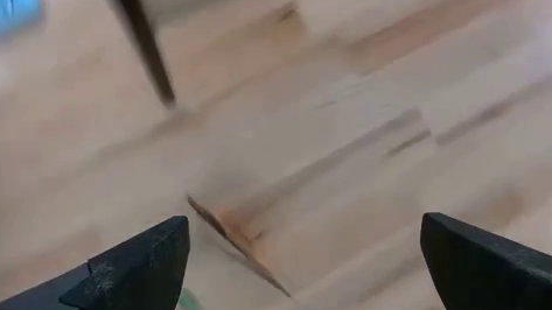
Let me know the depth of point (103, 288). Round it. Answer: About 6 cm.
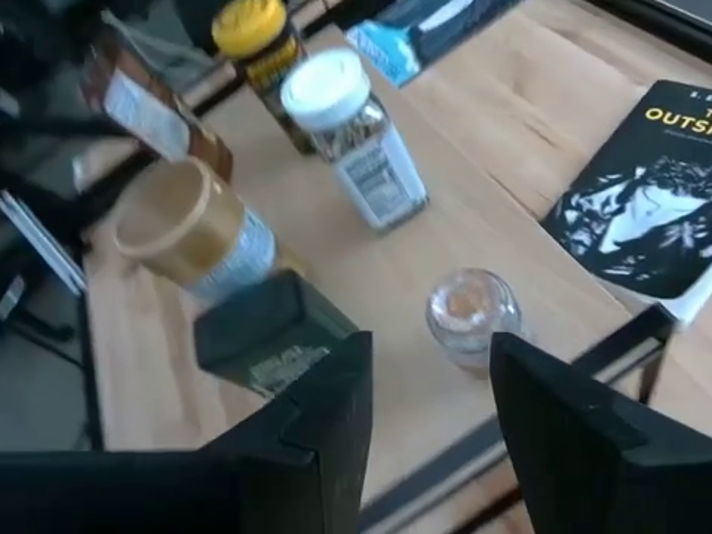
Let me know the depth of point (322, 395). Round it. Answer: About 7 cm.
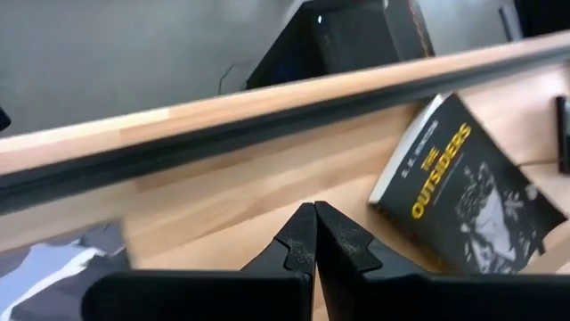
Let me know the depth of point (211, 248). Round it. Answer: About 21 cm.
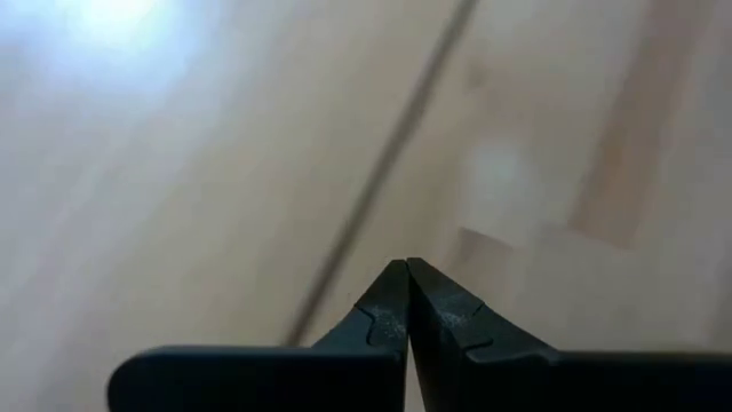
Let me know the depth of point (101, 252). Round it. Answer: About 25 cm.
